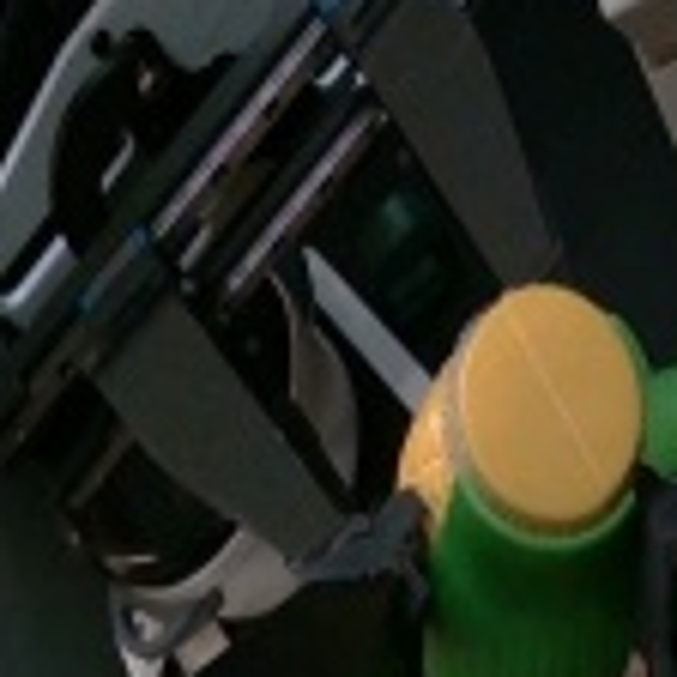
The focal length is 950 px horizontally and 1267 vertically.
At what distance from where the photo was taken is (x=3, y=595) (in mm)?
624

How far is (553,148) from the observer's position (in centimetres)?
47.6

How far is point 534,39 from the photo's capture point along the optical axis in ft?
1.68

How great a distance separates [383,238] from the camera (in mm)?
457

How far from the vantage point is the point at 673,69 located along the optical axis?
1.215 feet

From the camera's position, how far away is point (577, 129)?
470 millimetres

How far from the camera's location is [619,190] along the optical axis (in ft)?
1.44
